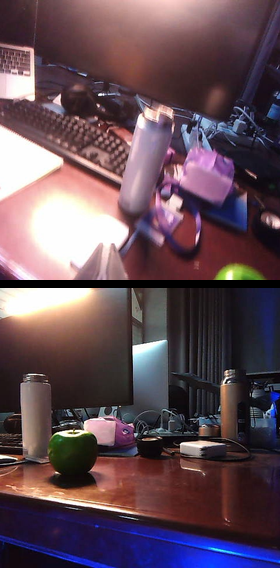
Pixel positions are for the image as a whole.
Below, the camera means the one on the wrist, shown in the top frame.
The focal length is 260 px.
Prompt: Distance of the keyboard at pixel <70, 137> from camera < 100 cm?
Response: Yes.

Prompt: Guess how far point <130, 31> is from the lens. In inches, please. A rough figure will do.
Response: Looking through the camera, point <130, 31> is about 30 in away.

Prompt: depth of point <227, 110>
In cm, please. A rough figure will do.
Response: The depth of point <227, 110> is 72 cm.

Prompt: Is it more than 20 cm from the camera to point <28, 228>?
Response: Yes.

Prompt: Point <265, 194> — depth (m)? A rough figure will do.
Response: The range from the camera to point <265, 194> is 0.71 m.

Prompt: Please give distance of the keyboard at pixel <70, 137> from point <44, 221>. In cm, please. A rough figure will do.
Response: As the crow flies, the keyboard at pixel <70, 137> to point <44, 221> is 27 cm.

